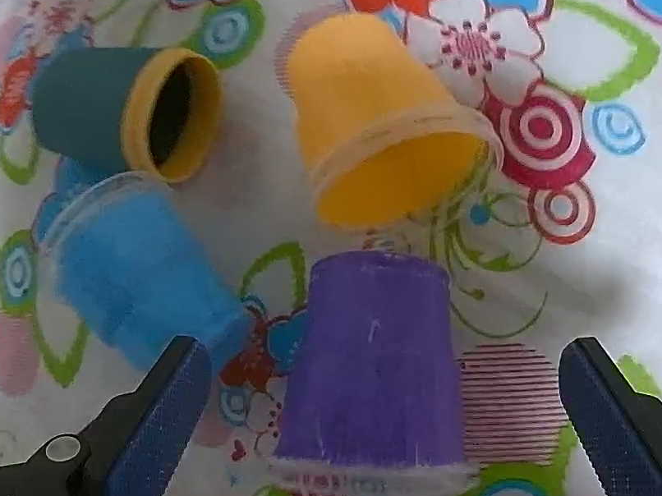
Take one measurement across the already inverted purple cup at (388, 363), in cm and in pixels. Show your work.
True size ~ 5.6 cm
Endpoints: (296, 351), (460, 374)
Size in pixels = sqrt((460 - 296)**2 + (374 - 351)**2) = 166 px
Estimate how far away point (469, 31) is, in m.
0.238
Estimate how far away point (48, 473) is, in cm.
6.0
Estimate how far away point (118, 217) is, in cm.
17.8
